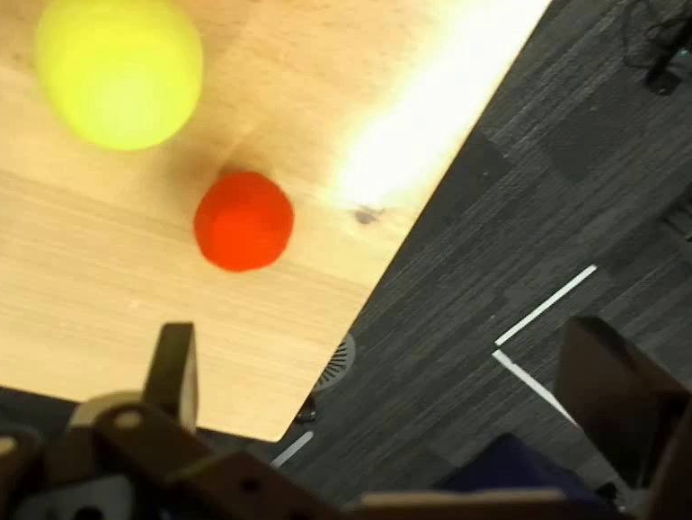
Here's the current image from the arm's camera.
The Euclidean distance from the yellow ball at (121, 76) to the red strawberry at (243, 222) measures 3 in.
